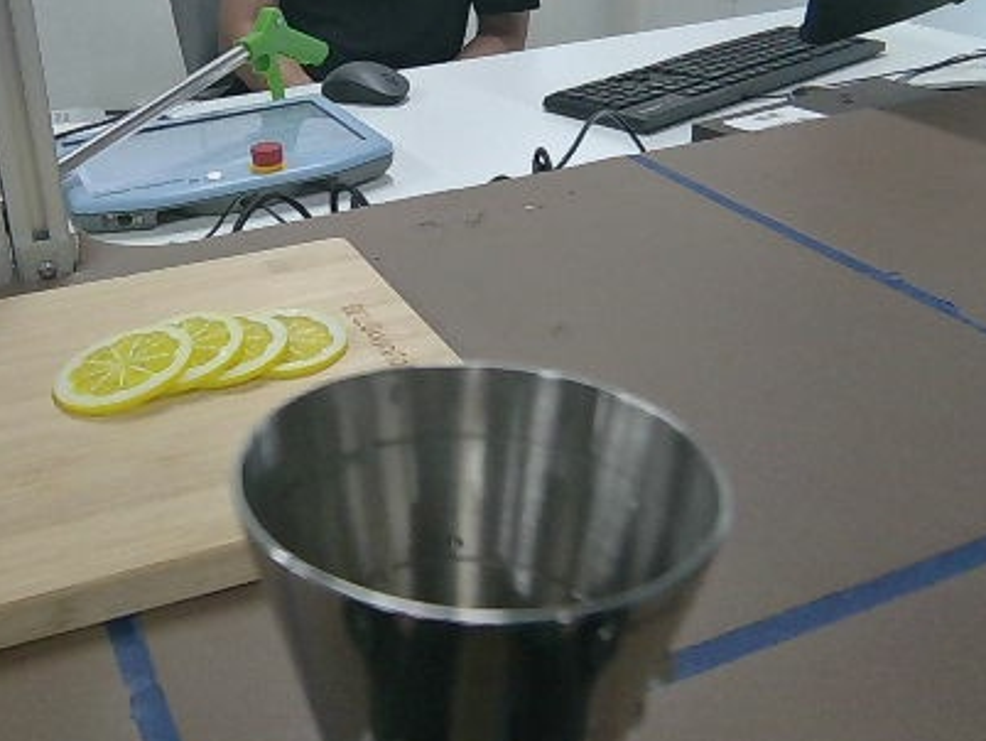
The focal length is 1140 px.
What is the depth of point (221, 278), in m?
0.571
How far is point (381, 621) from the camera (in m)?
0.099
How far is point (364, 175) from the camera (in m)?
1.037
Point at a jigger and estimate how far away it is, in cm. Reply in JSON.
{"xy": [481, 541], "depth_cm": 14.2}
